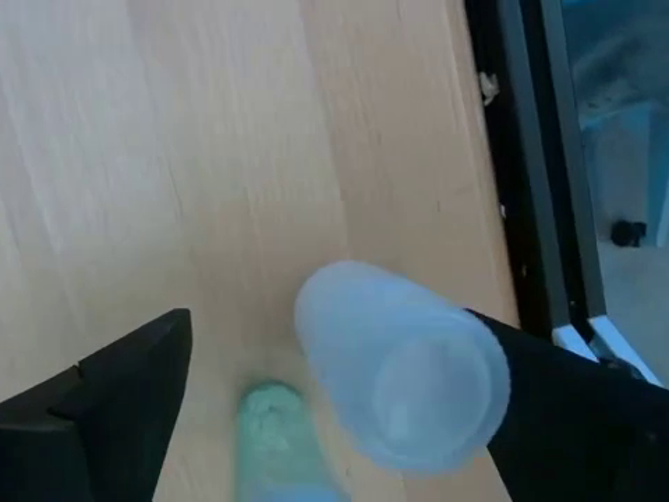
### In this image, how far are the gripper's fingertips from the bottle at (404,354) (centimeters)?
About 4cm straight-line.

